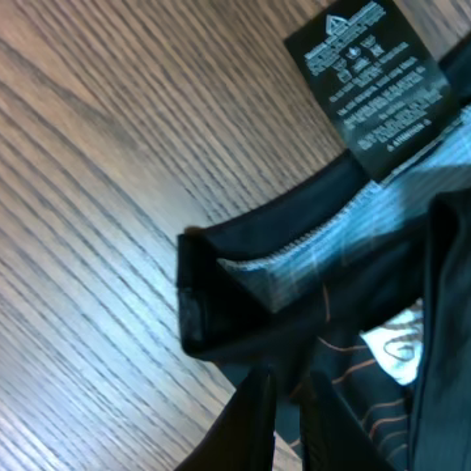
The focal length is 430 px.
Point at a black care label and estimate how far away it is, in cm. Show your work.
Location: (369, 67)
Endpoints: (326, 112), (424, 47)
Size in the image = √((424 - 326)² + (112 - 47)²) = 118 px
Physical size ≈ 3.0 cm
Depth = focal length · physical size / size in the image = 430 · 3.0 / 118 = 10.9 cm
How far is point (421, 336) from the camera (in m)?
0.138
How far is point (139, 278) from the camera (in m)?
0.149
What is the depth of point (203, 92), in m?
0.130
